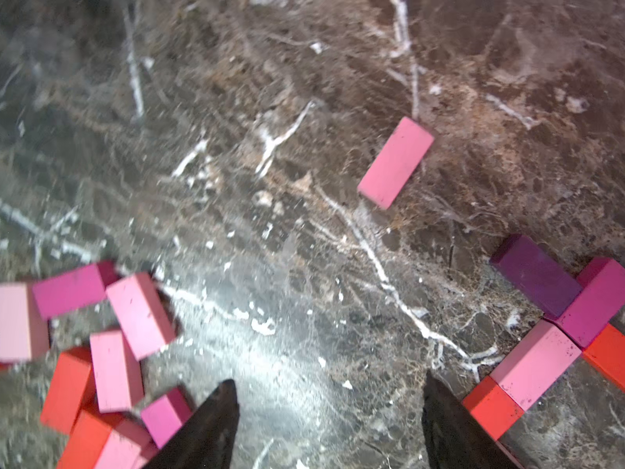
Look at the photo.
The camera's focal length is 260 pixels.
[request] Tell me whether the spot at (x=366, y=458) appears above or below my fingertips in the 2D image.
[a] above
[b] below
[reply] b
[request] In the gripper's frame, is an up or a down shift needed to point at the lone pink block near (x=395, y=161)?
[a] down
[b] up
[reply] b
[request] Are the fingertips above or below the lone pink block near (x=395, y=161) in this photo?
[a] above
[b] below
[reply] b
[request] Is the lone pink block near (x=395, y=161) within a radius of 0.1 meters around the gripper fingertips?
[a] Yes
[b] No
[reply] b
